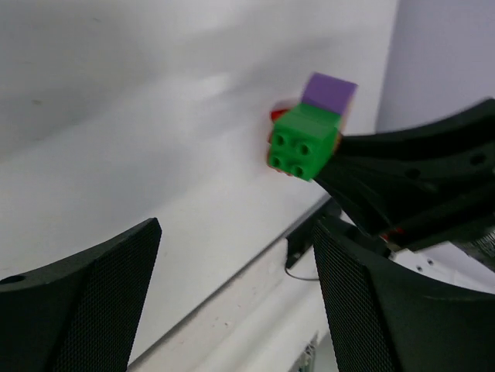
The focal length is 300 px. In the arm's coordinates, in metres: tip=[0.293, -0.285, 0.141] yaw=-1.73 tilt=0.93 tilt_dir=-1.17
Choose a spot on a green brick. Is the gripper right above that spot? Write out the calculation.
Green brick: at (305, 132)
Spot straight below the gripper: (108, 160)
Gap right in the image ≈ 0.061 m
Gap up in the image ≈ 0.034 m
Image right, in the arm's axes = (cos(yaw), sin(yaw)) = (cos(-1.73), sin(-1.73)) = (-0.159, -0.987)
Image up, in the arm's axes = (-sin(yaw), cos(yaw)) = (0.987, -0.159)
Move = gap right × image right + gap up × image up = 0.061 × (-0.159, -0.987) + 0.034 × (0.987, -0.159) = (0.024, -0.066) m
Goal = tip + move = (0.293, -0.285) + (0.024, -0.066) = (0.317, -0.351) m
Length of the move = √(0.024² + (-0.066)²) = 0.070 m
Lined up (within 0.02 m)? 0.070 ≥ 0.02, so no
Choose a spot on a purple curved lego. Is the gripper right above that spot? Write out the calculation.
Purple curved lego: at (329, 93)
Spot straight below the gripper: (108, 160)
Gap right in the image ≈ 0.101 m
Gap up in the image ≈ 0.052 m
Image right, in the arm's axes = (cos(yaw), sin(yaw)) = (cos(-1.73), sin(-1.73)) = (-0.159, -0.987)
Image up, in the arm's axes = (-sin(yaw), cos(yaw)) = (0.987, -0.159)
Move = gap right × image right + gap up × image up = 0.101 × (-0.159, -0.987) + 0.052 × (0.987, -0.159) = (0.035, -0.108) m
Goal = tip + move = (0.293, -0.285) + (0.035, -0.108) = (0.328, -0.393) m
Length of the move = √(0.035² + (-0.108)²) = 0.114 m
Lined up (within 0.02 m)? 0.114 ≥ 0.02, so no
